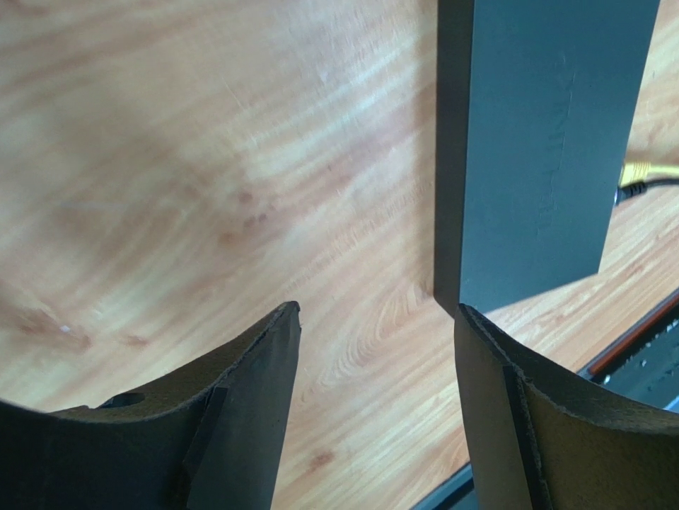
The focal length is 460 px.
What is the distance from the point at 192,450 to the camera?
6.6 centimetres

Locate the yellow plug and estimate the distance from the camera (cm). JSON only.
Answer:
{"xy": [640, 172], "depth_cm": 27.2}

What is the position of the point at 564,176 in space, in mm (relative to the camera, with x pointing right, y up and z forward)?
(111, 38, 217)

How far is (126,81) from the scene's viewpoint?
0.160 m

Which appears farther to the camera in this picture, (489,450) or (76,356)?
(76,356)

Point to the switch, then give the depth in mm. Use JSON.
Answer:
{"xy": [542, 149], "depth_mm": 204}

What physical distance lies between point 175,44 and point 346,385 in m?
0.188

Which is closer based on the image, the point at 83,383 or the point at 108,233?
the point at 108,233

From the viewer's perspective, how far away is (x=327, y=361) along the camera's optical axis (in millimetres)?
249

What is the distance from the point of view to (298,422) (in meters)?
0.262

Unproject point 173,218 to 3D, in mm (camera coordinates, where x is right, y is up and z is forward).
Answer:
(-65, 14, 186)

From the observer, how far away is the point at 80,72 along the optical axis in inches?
6.09

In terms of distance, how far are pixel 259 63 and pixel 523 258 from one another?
15.6 centimetres

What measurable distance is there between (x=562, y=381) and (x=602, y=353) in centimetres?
32.6

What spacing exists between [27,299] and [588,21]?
249 millimetres

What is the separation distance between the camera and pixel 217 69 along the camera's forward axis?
6.61 inches

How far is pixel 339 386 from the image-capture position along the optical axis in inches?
10.27

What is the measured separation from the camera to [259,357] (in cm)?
10.1

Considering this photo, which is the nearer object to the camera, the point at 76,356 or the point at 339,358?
the point at 76,356
